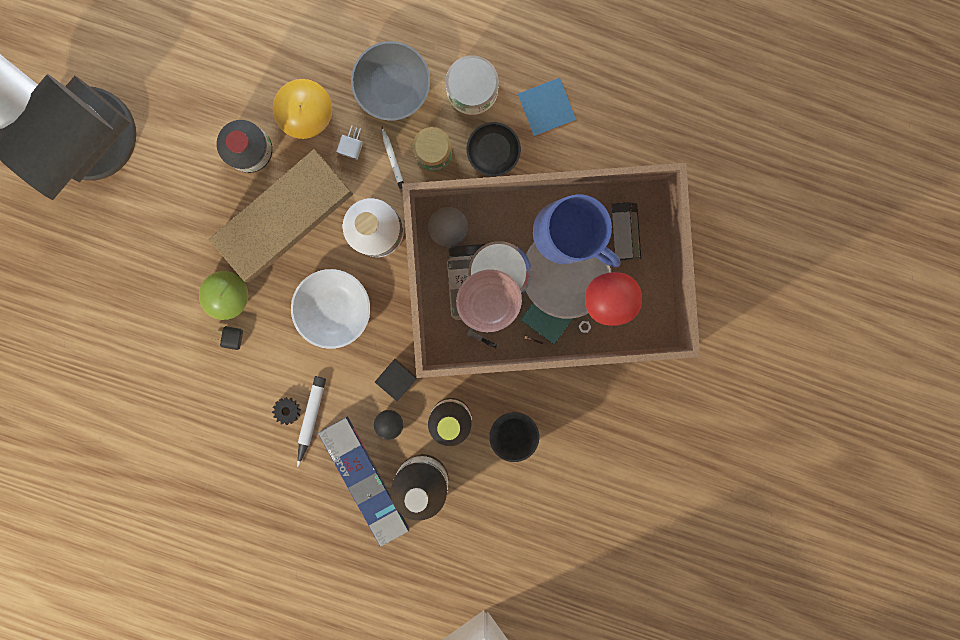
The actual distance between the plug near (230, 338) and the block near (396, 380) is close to 0.8ft.
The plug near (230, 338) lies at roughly 9.7ft from the camera.
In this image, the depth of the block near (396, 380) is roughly 9.7ft.
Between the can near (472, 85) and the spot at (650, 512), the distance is 2.2ft.
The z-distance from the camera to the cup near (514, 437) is 9.8ft.
